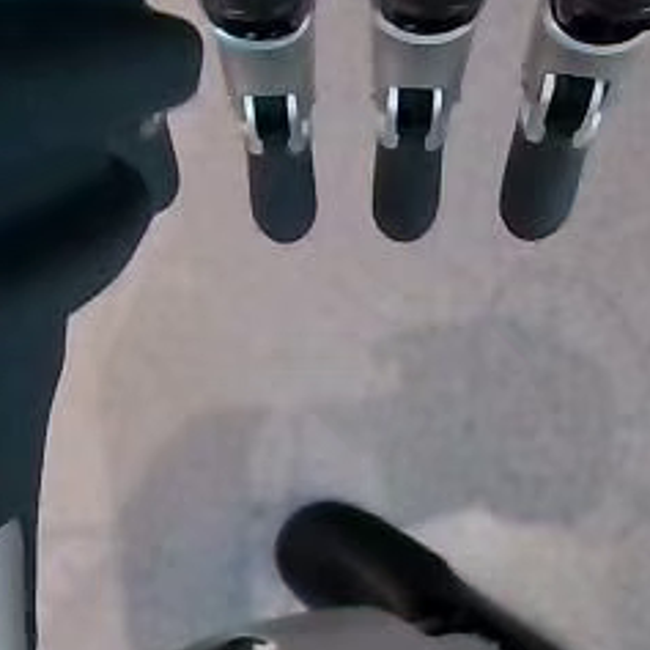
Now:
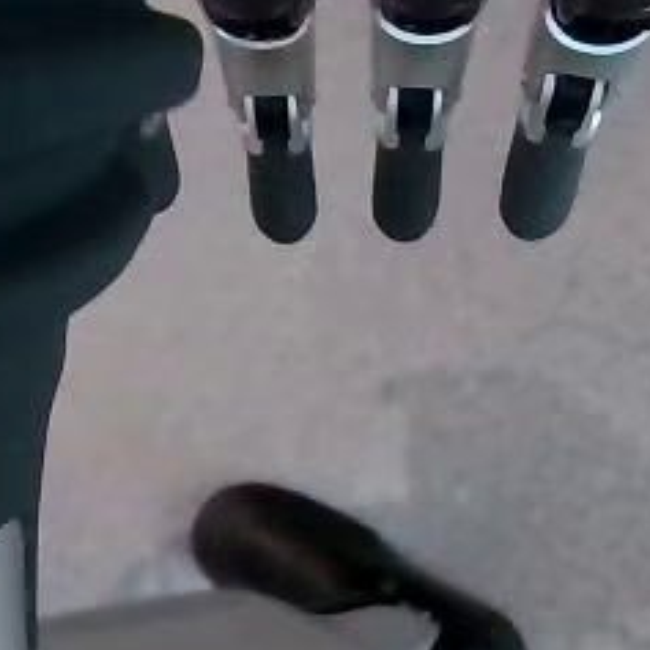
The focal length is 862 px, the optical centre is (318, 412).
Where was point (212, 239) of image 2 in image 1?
[315, 272]
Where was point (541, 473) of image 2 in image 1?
[603, 524]
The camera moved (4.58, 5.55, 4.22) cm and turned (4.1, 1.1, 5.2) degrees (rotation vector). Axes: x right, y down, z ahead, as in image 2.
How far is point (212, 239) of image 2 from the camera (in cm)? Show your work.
Same point in image 1: (315, 272)
Lens distortion: small
Corrected for the turn = (315, 272) rotated by (-4.1, -1.1, -5.2) degrees = (289, 336)
Disparity in y = 336 − 239 = 97 px
Pixels from centre = 336 − 412 = -76 px
Depth = (focal length × move down − pixels from centre × move ahead) ÷ disparity = (862 × 5.55 − (-76) × 4.22) ÷ 97 = (4784.1 − (-320.72)) ÷ 97 = 5104.82 ÷ 97 = 52.6 cm
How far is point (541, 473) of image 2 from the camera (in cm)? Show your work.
Same point in image 1: (603, 524)
Lens distortion: small
Corrected for the turn = (603, 524) rotated by (-4.1, -1.1, -5.2) degrees = (600, 561)
Disparity in y = 561 − 473 = 88 px
Pixels from centre = 561 − 412 = 149 px
Depth = (focal length × move down − pixels from centre × move ahead) ÷ disparity = (862 × 5.55 − 149 × 4.22) ÷ 88 = (4784.1 − 628.78) ÷ 88 = 4155.32 ÷ 88 = 47.2 cm
